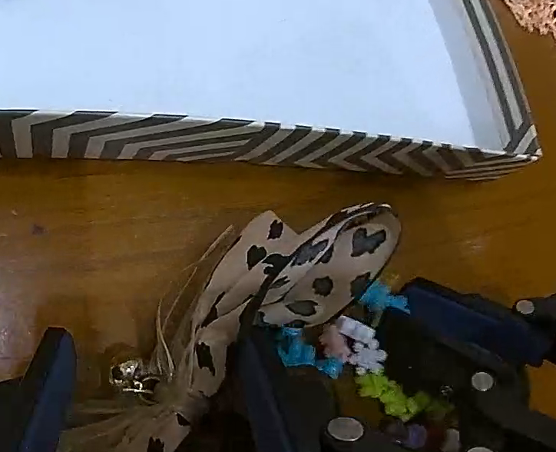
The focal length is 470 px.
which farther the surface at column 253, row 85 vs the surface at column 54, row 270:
The surface at column 253, row 85
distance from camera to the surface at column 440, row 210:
20.7 centimeters
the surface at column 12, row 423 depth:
7.0 centimeters
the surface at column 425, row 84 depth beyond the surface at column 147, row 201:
7.7 centimeters
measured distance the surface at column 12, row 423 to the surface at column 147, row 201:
8.9 centimeters
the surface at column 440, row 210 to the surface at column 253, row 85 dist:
10.1 centimeters
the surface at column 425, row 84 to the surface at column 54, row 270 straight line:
19.0 centimeters
